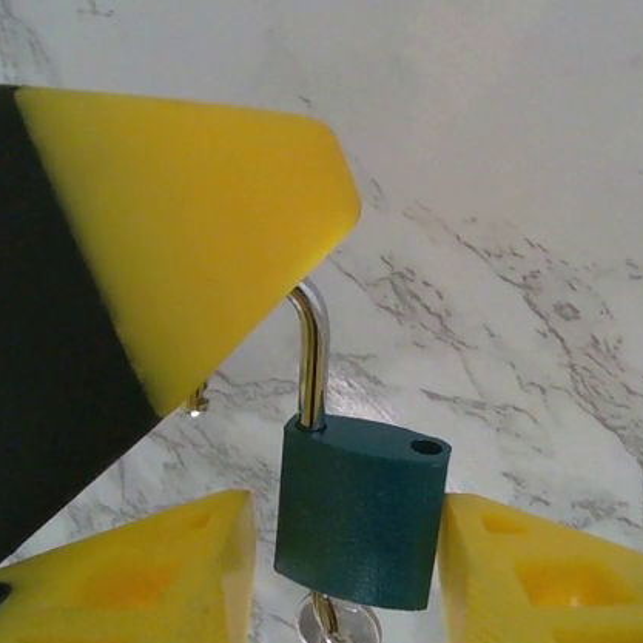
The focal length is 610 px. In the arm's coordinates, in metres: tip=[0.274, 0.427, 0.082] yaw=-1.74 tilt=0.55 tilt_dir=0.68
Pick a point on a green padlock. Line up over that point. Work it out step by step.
Green padlock: pixel (361, 508)
Spot straight below the gripper: (345, 523)
Error right in the picture ≈ 0.005 m
Error up in the picture ≈ 0.006 m
Picture right, in the arm's axes = (cos(yaw), sin(yaw)) = (cos(-1.74), sin(-1.74)) = (-0.168, -0.986)
Picture up, in the arm's axes = (-sin(yaw), cos(yaw)) = (0.986, -0.168)
Move = error right · picture right + error up · picture up = 0.005 · (-0.168, -0.986) + 0.006 · (0.986, -0.168) = (0.005, -0.006) m
Target = tip + move = (0.274, 0.427) + (0.005, -0.006) = (0.279, 0.421) m
Length of the move = √(0.005² + (-0.006)²) = 0.008 m
Lined up to begin with (within 0.02 m)? 0.008 < 0.02, so yes
